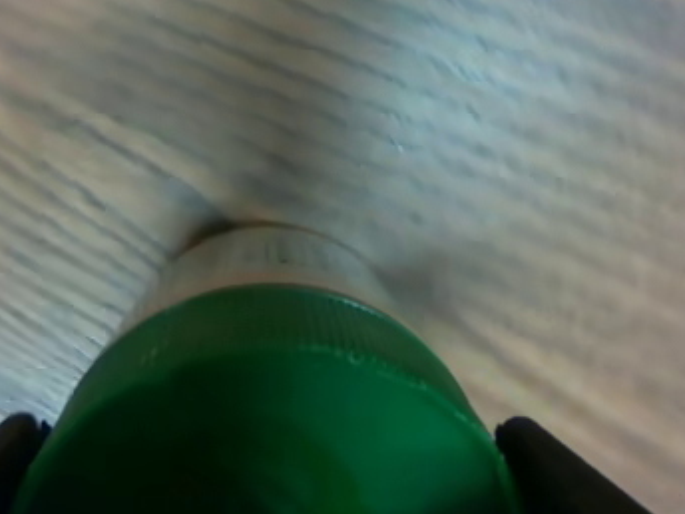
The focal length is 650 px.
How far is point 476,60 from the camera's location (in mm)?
148

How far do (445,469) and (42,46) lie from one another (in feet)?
0.417

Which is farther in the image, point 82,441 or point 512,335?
point 512,335

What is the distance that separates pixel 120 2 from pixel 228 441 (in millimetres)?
111

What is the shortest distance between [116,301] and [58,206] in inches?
1.07

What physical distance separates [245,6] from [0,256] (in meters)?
0.084

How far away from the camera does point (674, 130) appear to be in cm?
15.4

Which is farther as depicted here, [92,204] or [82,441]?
[92,204]

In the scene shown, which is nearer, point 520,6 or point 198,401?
point 198,401

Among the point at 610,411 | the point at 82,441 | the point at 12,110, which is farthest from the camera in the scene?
the point at 610,411

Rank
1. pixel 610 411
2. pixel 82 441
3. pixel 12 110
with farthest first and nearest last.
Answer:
1. pixel 610 411
2. pixel 12 110
3. pixel 82 441

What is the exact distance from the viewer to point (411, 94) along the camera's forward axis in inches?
5.87

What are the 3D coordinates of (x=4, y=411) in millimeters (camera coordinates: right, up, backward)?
(-86, -40, -161)

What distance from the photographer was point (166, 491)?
72mm

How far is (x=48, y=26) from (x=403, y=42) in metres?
0.082

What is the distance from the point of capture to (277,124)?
0.488 ft

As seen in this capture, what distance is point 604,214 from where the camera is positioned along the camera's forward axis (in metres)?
0.158

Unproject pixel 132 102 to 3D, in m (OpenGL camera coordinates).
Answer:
(-0.049, 0.036, -0.146)

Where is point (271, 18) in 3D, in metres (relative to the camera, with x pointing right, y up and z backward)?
(-0.016, 0.054, -0.143)

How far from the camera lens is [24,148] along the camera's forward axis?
5.77 inches

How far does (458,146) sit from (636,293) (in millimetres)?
57

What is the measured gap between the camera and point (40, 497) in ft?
0.226

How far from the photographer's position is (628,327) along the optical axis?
0.165 metres
